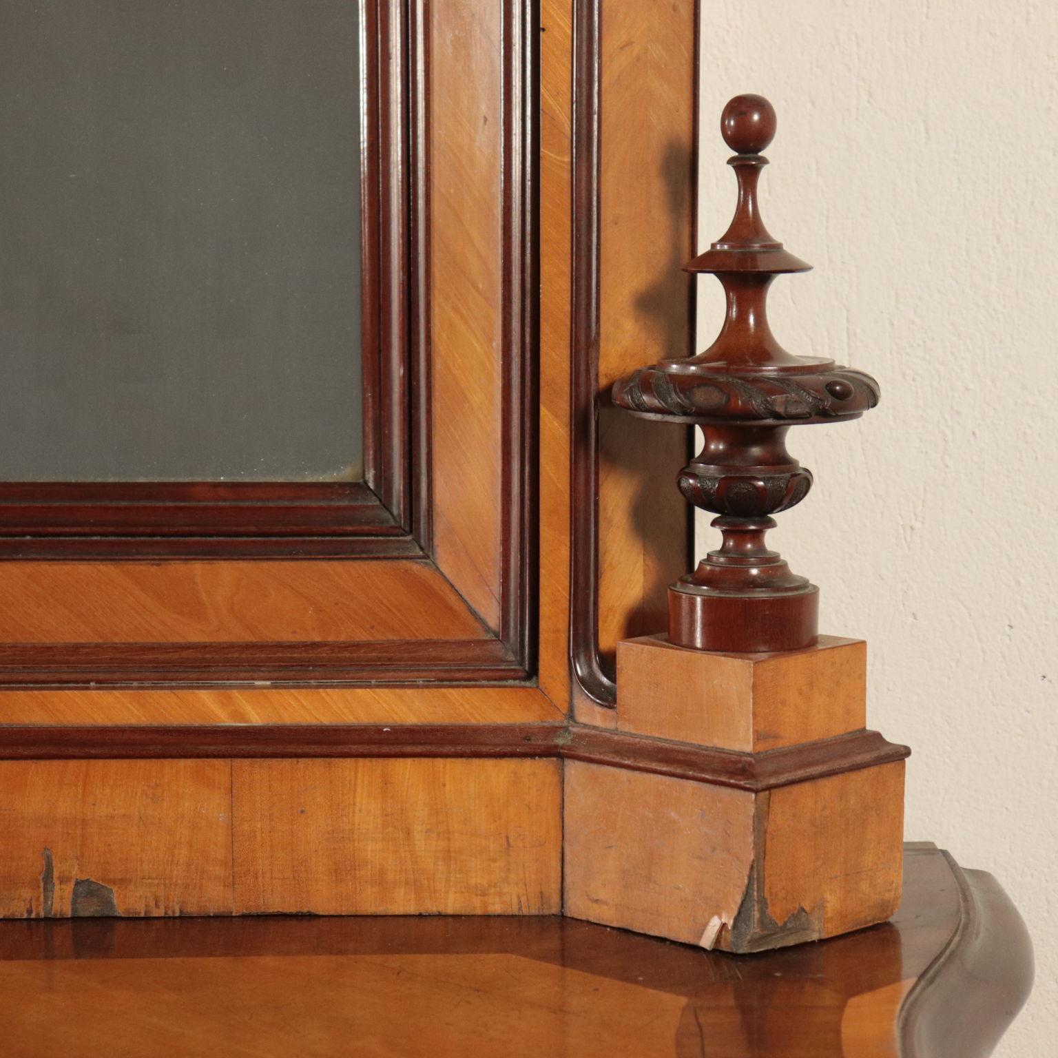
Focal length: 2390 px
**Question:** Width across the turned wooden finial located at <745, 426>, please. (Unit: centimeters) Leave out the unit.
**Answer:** 9.8

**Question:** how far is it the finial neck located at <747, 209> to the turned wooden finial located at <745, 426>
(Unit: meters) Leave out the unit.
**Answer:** 0.089

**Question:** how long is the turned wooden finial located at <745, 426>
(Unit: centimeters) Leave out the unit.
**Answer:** 21.5

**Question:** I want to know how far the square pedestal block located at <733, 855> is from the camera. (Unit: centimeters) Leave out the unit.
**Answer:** 90.8

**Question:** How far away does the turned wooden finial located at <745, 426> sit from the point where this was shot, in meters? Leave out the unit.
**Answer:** 0.913

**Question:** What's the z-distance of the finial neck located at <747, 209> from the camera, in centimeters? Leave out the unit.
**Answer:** 93.6

